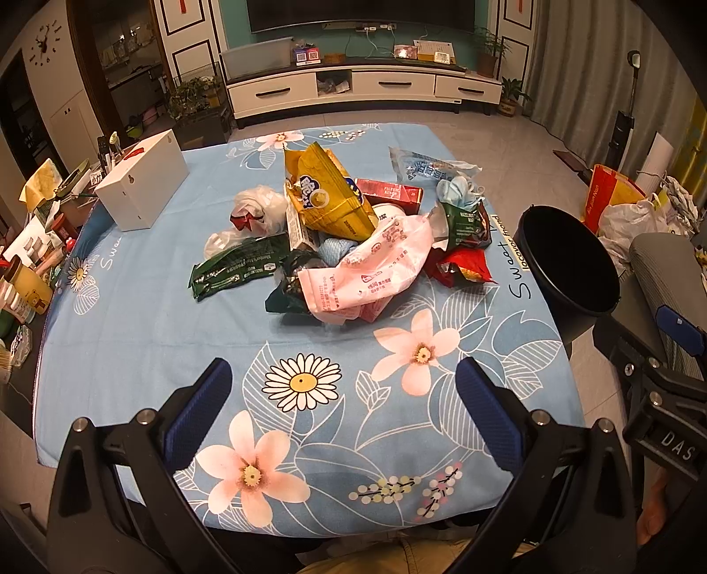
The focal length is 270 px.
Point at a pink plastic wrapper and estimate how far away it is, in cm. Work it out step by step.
Position in the image: (384, 266)
Opposite edges: (310, 311), (433, 239)
Size in the image = √((433 - 310)² + (311 - 239)²) = 143 px
True size ≈ 12.7 cm
Distance from the camera = focal length × true size / size in the image = 270 × 12.7 / 143 = 24.0 cm
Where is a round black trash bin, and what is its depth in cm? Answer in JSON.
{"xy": [573, 270], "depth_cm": 38.4}
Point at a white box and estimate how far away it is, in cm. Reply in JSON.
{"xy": [138, 188], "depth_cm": 35.2}
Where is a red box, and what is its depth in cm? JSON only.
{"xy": [379, 192], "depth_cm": 31.9}
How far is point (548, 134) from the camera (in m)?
1.604
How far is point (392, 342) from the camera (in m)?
0.261
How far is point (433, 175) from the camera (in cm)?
36.6
